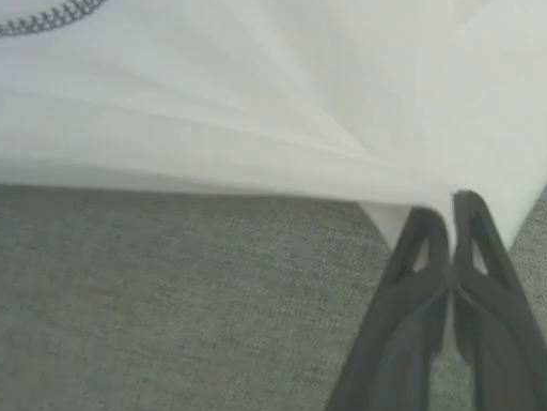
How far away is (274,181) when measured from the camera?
14.0 centimetres

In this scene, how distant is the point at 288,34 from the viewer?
0.150 meters

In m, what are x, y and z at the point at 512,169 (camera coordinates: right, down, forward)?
(0.062, -0.009, 0.129)

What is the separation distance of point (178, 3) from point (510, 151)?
102 millimetres

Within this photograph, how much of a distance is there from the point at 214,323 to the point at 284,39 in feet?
0.254

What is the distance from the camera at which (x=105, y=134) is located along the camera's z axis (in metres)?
0.152

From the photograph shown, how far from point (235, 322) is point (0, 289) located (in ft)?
0.189

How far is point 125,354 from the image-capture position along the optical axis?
141 mm

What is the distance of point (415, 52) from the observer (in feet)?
0.456

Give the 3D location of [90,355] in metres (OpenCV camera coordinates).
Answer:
(-0.041, 0.035, 0.143)

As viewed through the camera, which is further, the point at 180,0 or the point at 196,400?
the point at 180,0

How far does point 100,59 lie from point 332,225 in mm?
79

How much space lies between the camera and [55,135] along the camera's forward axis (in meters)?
0.153

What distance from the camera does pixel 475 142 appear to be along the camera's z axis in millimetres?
132

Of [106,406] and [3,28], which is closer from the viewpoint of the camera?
[106,406]

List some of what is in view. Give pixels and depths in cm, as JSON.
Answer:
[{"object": "garment", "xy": [389, 42], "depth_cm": 14.1}]

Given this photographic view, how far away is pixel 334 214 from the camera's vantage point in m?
0.139
